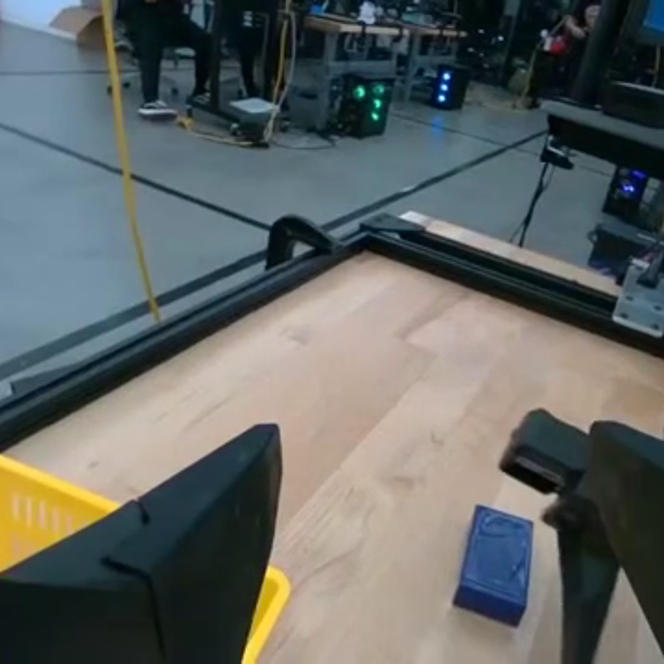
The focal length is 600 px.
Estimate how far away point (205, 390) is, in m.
0.42
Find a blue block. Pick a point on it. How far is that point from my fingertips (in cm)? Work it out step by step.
Where the fingertips would meet: at (432, 443), depth ~ 11.0 cm
Blue block: at (497, 559), depth ~ 31.2 cm
Forward = object depth - fingertip depth = 31.2 - 11.0 = 20.2 cm
Right of the fingertips ~ 5.3 cm
Down from the fingertips ~ 9.7 cm
Distance = sqrt(forward**2 + right**2 + down**2) = sqrt(20.2**2 + 5.3**2 + 9.7**2) = 23.0 cm
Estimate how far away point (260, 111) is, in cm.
400.2
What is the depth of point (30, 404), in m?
0.35
